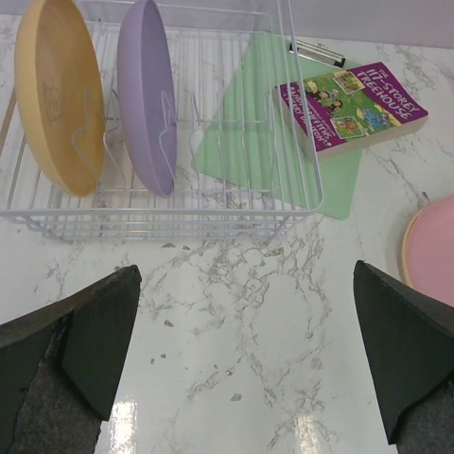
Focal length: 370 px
Input: how far is the lilac plate seen at (146,92) off the gripper centerline, left or right?
A. 82 mm to the right
B. 82 mm to the left
Output: B.
Input: How far past the fingertips, in the pointing direction, is the lilac plate seen at (146,92)?
A. 280 mm
B. 139 mm
C. 197 mm
Output: C.
Input: Determine the axial distance between the fingertips and the yellow-orange plate seen at (58,79).
A. 916 mm
B. 1660 mm
C. 505 mm
D. 279 mm
Output: D.
Input: Which way should I jog the tool to line it up with the yellow-orange plate seen at (58,79), left or right?
A. right
B. left
Output: B.
